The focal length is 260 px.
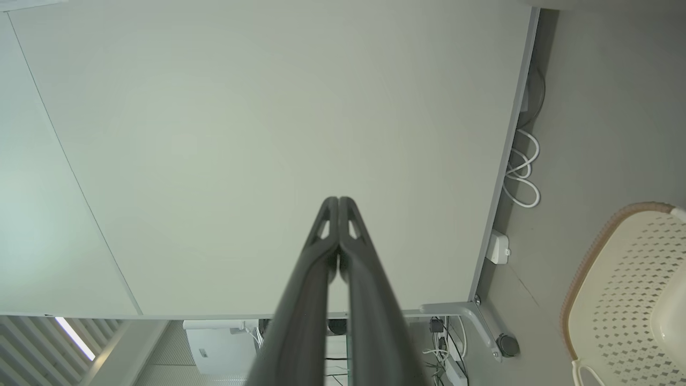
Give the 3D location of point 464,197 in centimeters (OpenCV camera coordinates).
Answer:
(34.5, 2.1, 72.5)

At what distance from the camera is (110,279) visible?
0.837 meters

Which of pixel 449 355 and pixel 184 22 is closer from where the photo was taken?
pixel 184 22

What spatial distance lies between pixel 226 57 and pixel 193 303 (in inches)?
31.35

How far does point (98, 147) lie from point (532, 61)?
1115 millimetres

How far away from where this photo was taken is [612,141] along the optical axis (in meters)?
0.458

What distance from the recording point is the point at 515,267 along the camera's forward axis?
762 millimetres

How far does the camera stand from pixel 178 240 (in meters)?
0.769

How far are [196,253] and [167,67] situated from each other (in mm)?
521

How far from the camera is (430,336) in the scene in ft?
4.822

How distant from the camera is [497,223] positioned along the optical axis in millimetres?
843

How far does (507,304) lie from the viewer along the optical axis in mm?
806

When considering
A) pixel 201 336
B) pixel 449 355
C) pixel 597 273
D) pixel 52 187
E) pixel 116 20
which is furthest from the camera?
pixel 449 355

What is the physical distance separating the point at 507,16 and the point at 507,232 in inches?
23.06

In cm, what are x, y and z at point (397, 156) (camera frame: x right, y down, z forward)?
(14.6, -8.5, 67.2)

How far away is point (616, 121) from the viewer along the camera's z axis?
0.450 meters

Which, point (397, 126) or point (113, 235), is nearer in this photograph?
point (397, 126)

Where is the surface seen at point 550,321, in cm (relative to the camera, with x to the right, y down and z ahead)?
(52.0, 32.7, 62.4)

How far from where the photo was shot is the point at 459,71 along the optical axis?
1.920 ft

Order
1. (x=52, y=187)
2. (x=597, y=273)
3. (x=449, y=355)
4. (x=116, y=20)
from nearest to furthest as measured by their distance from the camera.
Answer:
(x=597, y=273) → (x=116, y=20) → (x=52, y=187) → (x=449, y=355)

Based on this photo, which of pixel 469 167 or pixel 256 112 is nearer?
pixel 256 112

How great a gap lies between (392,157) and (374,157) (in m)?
0.044

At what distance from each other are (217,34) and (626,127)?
0.803 m
